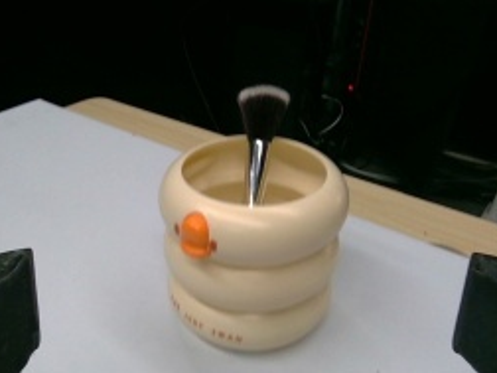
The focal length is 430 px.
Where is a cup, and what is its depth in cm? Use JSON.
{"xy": [253, 253], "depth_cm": 20.5}
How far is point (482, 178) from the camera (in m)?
1.62
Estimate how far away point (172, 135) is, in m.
0.55
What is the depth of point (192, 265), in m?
0.23
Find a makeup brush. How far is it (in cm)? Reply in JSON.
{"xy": [259, 141], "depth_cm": 24.9}
